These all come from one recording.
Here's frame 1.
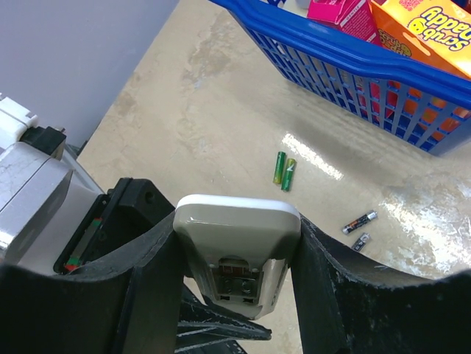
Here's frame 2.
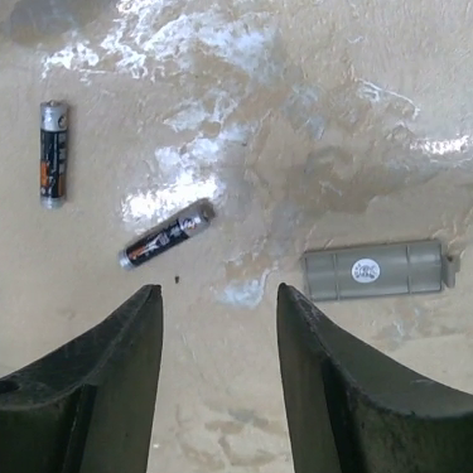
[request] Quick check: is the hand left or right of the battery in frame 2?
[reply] Right.
